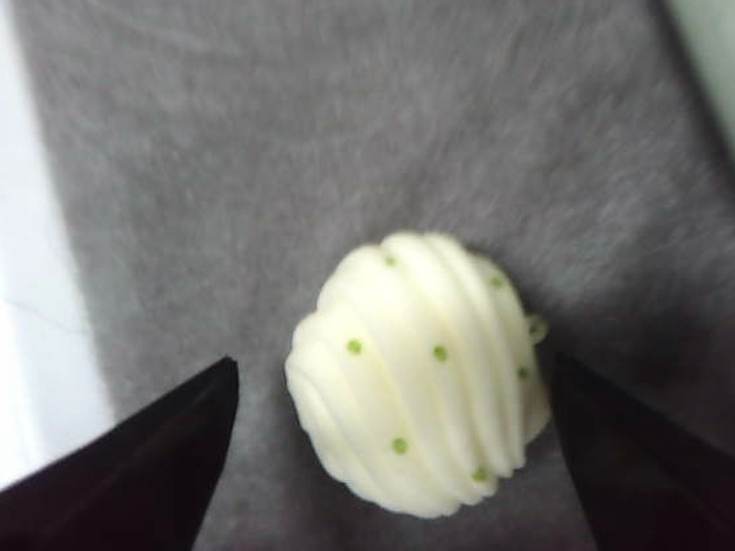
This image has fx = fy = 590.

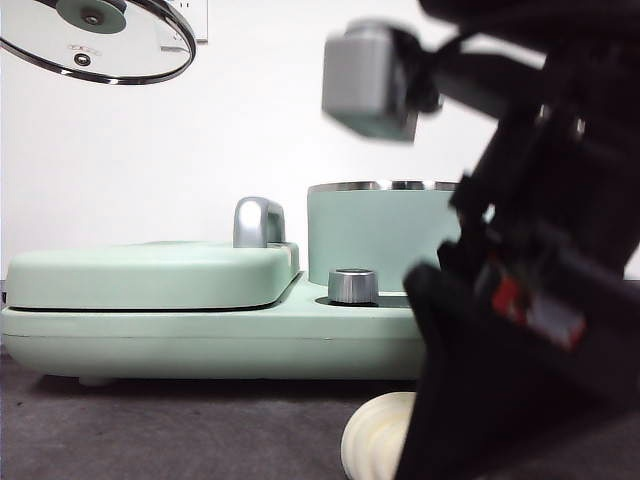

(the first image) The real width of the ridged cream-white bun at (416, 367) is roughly 5 centimeters.
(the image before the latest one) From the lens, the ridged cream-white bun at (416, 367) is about 11 centimeters away.
